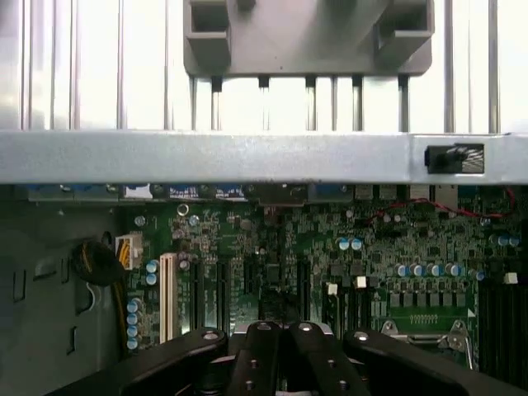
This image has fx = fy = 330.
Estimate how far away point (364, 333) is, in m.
0.105
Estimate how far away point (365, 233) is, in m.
0.253
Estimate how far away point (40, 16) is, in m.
0.269
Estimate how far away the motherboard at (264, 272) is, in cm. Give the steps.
Actual size ≈ 27.2 cm
Edges: (130, 270), (486, 277)
Size in the image = √((486 − 130)² + (277 − 270)²) = 356 px
Depth = focal length × actual size / size in the image = 330 × 27.2 / 356 = 25.2 cm
